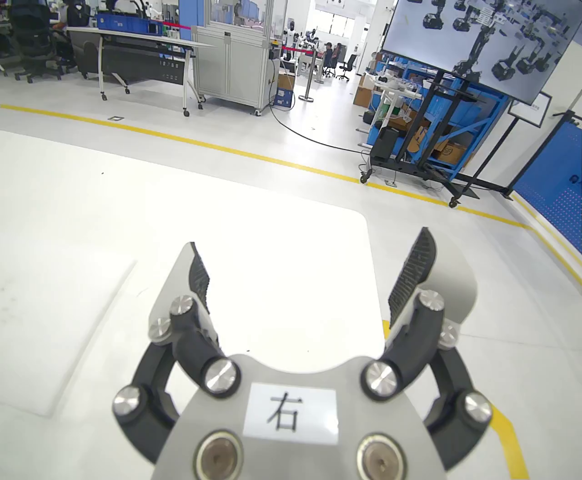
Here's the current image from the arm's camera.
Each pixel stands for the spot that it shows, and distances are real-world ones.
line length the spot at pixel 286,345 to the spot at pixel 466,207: 2.53 meters
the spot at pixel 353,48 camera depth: 5.12 meters
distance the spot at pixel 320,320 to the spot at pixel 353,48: 6.78 meters
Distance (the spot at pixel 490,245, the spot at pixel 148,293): 2.29 meters
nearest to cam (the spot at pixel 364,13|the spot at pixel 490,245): the spot at pixel 490,245
